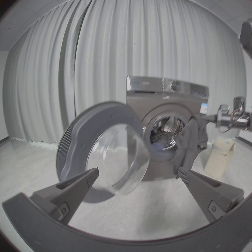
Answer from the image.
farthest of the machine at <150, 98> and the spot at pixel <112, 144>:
the machine at <150, 98>
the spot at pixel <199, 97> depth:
42.4cm
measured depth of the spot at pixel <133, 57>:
86.3cm
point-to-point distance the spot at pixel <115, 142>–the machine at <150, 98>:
32.9cm
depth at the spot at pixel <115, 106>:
29.2cm
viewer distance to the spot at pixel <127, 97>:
48.7cm
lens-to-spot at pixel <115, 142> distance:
31.6cm
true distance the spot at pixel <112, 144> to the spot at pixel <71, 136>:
13.8cm
